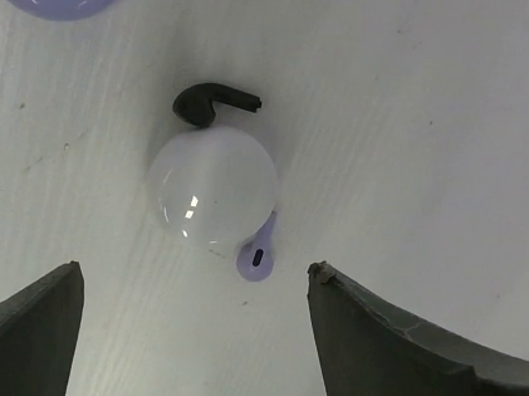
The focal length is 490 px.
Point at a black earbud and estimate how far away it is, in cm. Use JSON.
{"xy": [210, 98], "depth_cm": 17.5}
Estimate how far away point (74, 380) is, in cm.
24.2
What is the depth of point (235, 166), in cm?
18.2
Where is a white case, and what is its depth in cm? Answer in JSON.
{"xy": [212, 184], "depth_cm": 18.3}
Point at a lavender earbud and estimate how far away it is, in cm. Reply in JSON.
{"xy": [258, 255], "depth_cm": 20.2}
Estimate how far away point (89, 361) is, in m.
0.238
